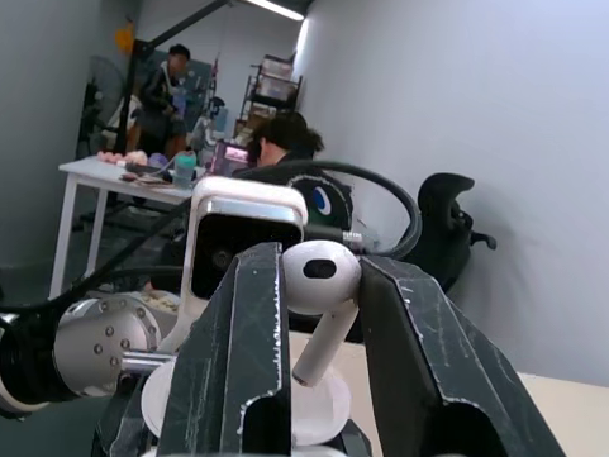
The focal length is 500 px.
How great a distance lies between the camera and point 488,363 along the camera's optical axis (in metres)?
0.065

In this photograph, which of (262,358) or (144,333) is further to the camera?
(144,333)

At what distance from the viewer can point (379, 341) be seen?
0.083 meters

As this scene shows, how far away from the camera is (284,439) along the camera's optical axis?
6.0 cm

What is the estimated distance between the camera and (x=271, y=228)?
198mm

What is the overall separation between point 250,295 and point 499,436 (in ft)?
0.123

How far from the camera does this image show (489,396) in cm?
6.1

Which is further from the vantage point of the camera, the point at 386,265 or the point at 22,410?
the point at 22,410

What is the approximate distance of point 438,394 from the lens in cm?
6.1

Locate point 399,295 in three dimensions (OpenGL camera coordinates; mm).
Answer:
(15, -10, -78)

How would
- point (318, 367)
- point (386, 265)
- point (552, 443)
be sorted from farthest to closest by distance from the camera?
point (318, 367) → point (386, 265) → point (552, 443)

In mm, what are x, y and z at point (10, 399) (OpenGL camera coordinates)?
(-181, -106, -298)

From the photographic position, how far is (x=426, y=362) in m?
0.065

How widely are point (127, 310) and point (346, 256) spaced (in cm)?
20.5

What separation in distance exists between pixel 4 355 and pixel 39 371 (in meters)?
0.023

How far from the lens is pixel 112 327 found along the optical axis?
272 millimetres

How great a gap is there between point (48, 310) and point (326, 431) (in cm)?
21.6

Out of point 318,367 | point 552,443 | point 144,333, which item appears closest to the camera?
point 552,443

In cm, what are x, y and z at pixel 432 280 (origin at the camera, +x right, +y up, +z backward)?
(2.1, -0.8, -8.2)

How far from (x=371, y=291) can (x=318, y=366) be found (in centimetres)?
3.7

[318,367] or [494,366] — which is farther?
[318,367]

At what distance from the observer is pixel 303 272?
0.328 ft
